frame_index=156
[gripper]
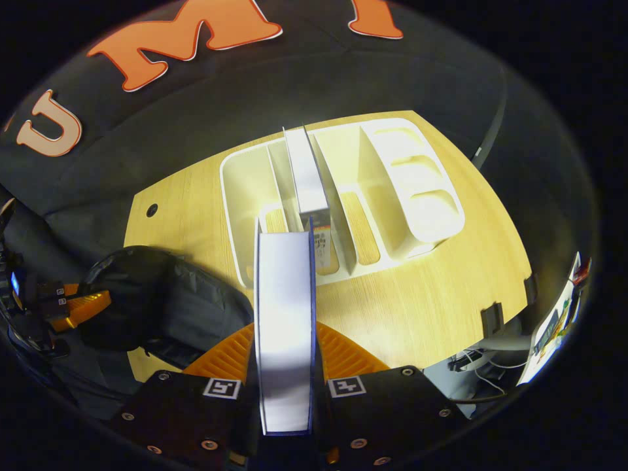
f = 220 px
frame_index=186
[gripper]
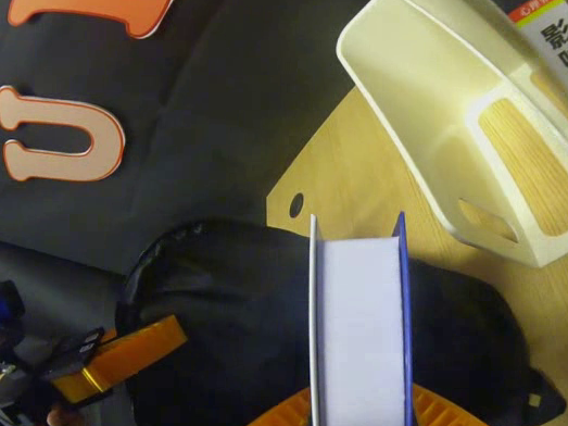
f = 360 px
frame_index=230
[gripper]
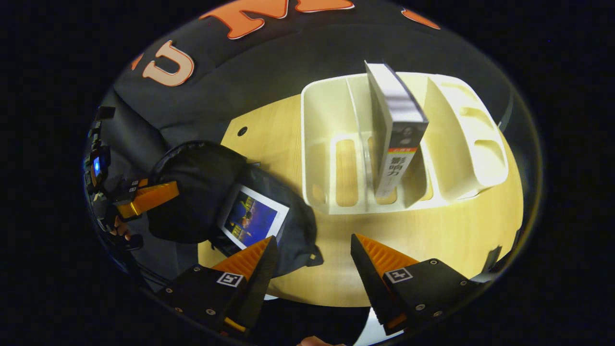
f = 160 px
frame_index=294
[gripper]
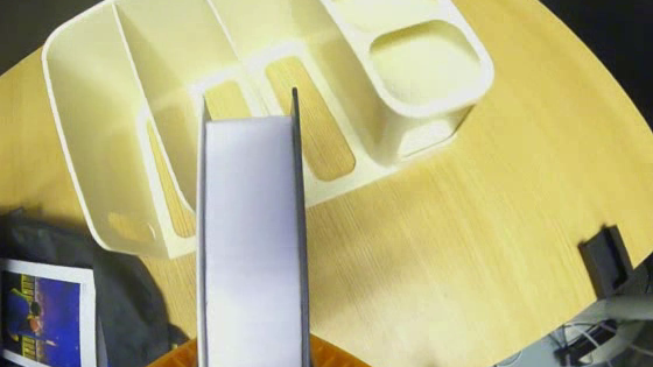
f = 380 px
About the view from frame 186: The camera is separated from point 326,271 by 127 mm.
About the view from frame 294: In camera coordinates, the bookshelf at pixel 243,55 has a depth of 420 mm.
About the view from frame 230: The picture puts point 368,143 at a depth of 345 mm.
